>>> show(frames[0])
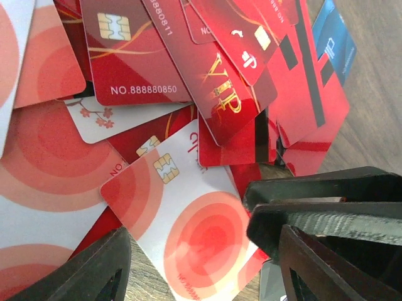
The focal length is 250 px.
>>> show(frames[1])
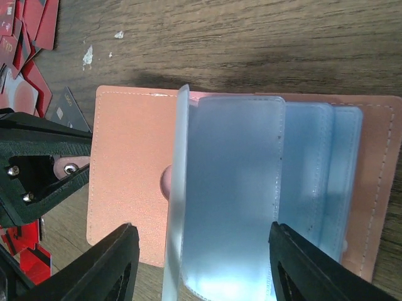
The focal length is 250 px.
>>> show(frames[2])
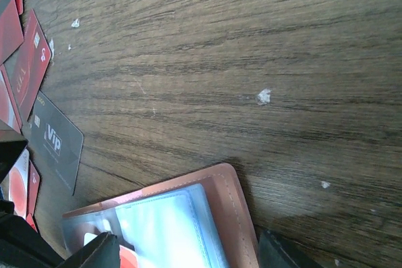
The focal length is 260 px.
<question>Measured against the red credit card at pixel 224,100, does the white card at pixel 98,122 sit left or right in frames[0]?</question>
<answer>Left</answer>
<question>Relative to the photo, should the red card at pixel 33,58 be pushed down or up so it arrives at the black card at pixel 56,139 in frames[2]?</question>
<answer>Down</answer>
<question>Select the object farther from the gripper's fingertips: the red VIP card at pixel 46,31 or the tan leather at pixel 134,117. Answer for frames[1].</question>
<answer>The red VIP card</answer>
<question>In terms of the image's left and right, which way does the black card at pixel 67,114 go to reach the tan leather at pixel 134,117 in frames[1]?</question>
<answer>Right</answer>
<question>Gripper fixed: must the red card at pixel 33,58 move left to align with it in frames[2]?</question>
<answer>No</answer>
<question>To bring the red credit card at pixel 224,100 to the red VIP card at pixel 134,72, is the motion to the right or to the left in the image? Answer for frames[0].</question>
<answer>Left</answer>
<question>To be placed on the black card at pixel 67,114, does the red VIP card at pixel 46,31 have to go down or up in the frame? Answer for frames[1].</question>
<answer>Down</answer>
